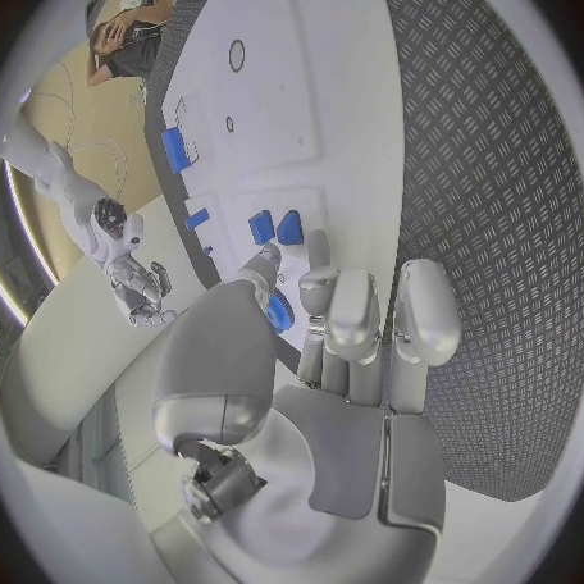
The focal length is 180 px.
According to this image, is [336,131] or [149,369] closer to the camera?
[336,131]

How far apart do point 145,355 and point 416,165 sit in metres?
1.938

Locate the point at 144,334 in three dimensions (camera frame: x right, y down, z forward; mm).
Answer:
(-1383, 323, 1264)

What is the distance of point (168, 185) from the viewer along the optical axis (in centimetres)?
39.4

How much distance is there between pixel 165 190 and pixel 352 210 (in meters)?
0.598

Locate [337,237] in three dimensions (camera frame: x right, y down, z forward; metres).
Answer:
(0.033, -0.031, 0.120)

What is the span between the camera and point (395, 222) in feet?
0.284

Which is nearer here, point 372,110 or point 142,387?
point 372,110

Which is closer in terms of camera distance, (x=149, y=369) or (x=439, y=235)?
(x=439, y=235)

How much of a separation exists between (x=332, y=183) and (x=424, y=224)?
60mm

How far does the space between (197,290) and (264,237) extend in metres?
1.813

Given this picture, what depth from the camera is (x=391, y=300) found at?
0.121 metres

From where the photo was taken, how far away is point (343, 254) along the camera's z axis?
12.4 cm

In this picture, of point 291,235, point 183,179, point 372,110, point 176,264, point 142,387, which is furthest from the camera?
point 176,264

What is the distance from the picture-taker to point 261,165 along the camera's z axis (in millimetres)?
125

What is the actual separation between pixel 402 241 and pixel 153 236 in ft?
5.436

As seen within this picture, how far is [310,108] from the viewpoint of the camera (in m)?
0.078

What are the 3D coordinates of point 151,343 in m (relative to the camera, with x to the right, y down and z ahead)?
(-1.352, 0.402, 1.332)

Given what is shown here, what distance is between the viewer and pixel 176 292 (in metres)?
1.486

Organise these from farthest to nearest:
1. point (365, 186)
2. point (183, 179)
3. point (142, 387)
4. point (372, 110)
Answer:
1. point (142, 387)
2. point (183, 179)
3. point (365, 186)
4. point (372, 110)

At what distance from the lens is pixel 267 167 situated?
0.402ft

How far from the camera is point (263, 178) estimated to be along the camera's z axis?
138mm

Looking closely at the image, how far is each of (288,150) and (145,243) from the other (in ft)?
5.211
